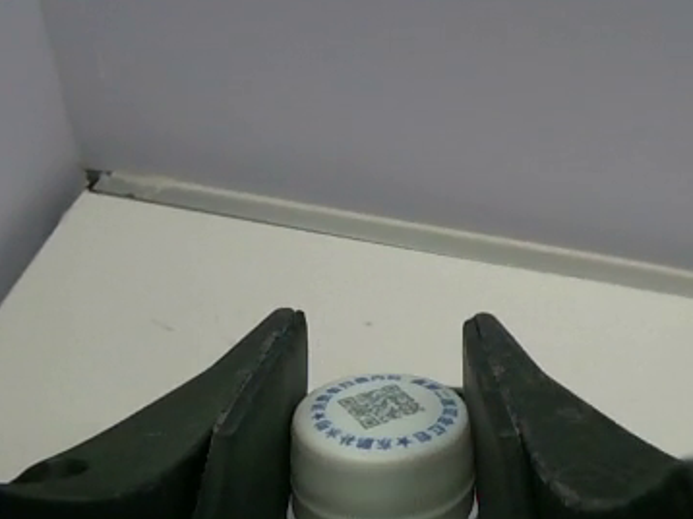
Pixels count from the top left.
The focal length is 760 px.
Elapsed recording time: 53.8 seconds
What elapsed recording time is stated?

53.8 seconds.

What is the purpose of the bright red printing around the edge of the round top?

The printing around the edge of the round top is blue, not red.

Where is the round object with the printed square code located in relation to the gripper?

It is between the two dark fingers of the gripper.

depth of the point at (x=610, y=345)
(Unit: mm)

606 mm

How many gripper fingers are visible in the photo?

Two gripper fingers.

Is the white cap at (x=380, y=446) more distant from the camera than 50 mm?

yep

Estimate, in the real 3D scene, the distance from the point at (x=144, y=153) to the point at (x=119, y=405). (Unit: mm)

272 mm

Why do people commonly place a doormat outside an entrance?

A doormat allows people to wipe dirt and moisture from their shoes before entering.

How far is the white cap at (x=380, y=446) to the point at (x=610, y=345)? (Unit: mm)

541 mm

